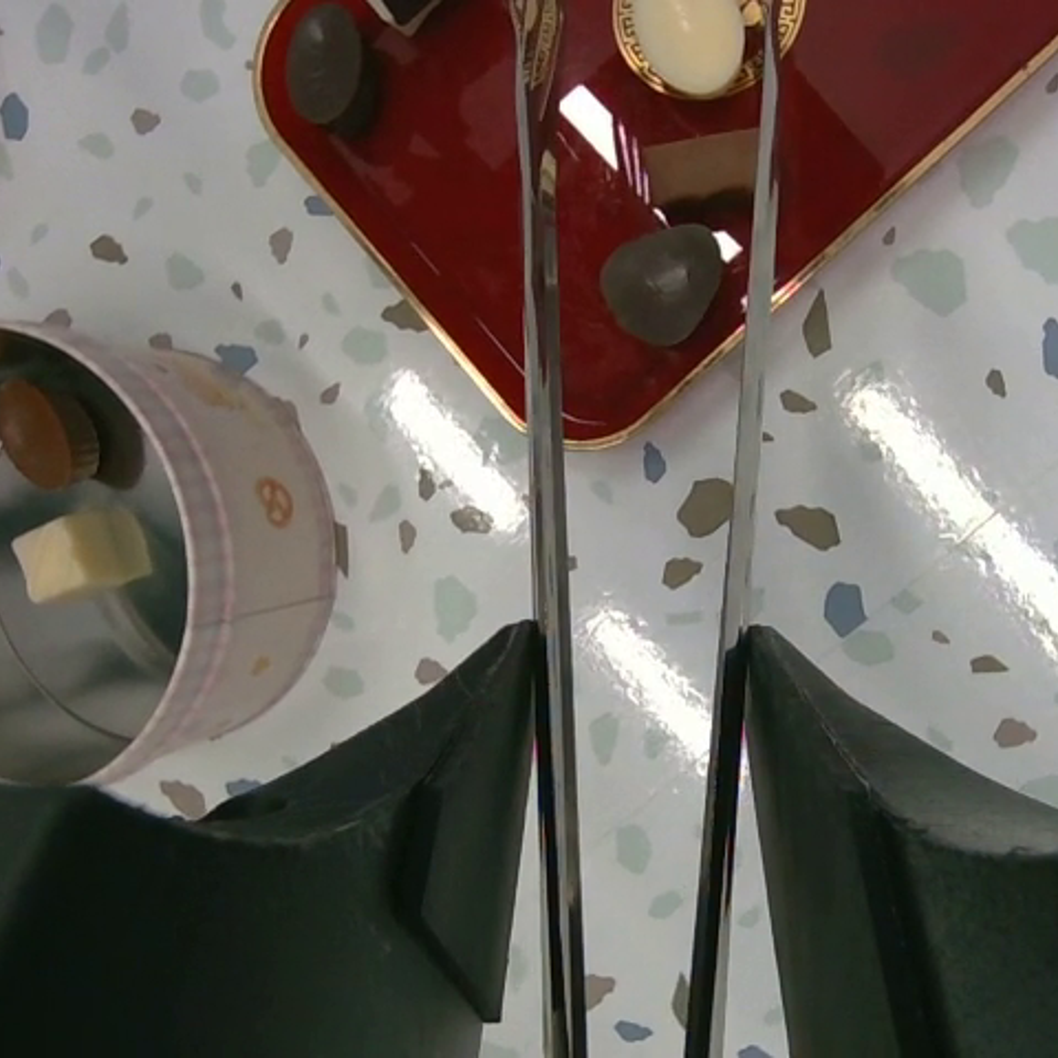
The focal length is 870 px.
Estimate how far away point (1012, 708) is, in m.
0.243
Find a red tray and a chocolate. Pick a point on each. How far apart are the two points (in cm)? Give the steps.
Red tray: at (887, 78), depth ~ 23.6 cm
Chocolate: at (45, 428), depth ~ 27.0 cm
Gap in the image plane ~ 27.1 cm
Depth gap = 27.0 - 23.6 = 3.4 cm
Distance = sqrt(gap in the image plane**2 + depth gap**2) = sqrt(27.1**2 + 3.4**2) = 27.3 cm
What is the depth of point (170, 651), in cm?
29.8
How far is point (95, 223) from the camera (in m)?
0.294
